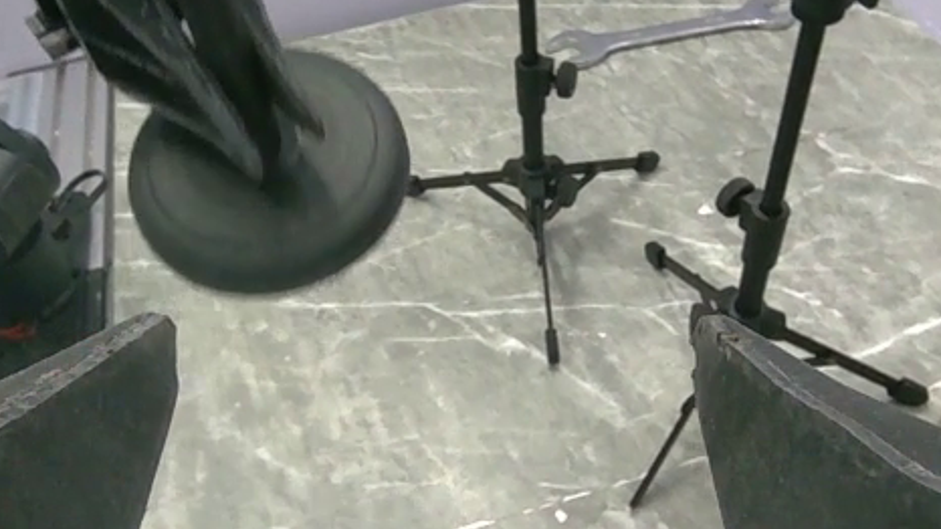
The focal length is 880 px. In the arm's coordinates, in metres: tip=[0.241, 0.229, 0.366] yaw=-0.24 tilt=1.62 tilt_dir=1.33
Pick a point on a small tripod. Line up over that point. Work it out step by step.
Small tripod: at (786, 152)
Spot straight below the gripper: below the image
Offset right in the image ≈ 0.140 m
Offset up in the image ≈ 0.208 m
Image right, in the arm's axes = (cos(yaw), sin(yaw)) = (cos(-0.24), sin(-0.24)) = (0.971, -0.238)
Image up, in the arm's axes = (-sin(yaw), cos(yaw)) = (0.238, 0.971)
Move = offset right · image right + offset up · image up = 0.140 · (0.971, -0.238) + 0.208 · (0.238, 0.971) = (0.185, 0.169) m
New position = tip + move = (0.241, 0.229) + (0.185, 0.169) = (0.426, 0.398) m
Length of the move = √(0.185² + 0.169²) = 0.251 m
Lined up to begin with (within 0.02 m)? 0.251 ≥ 0.02, so no
